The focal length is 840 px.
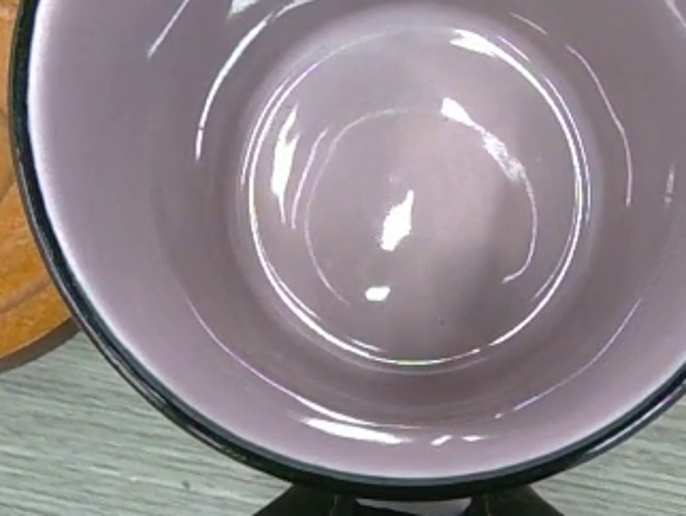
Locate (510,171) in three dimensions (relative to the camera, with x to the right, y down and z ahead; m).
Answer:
(0.027, -0.014, 0.134)

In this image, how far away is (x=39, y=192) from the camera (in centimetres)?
9.7

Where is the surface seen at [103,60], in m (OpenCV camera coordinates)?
(-0.029, -0.024, 0.108)

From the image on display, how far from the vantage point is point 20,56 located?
98 mm

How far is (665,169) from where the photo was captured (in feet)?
0.378

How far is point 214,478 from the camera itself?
20.1 centimetres

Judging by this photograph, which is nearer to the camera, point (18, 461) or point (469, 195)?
point (469, 195)

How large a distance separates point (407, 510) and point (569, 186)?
59 mm

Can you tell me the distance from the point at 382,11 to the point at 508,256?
0.141 ft

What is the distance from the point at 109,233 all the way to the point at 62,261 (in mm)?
10

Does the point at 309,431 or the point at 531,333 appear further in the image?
the point at 531,333

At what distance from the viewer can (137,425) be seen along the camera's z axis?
20.5 cm

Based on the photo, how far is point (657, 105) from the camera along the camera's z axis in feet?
0.382

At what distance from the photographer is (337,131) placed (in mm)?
137

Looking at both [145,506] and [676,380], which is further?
[145,506]

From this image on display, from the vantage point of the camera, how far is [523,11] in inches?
5.08

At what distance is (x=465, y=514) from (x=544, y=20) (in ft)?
0.244
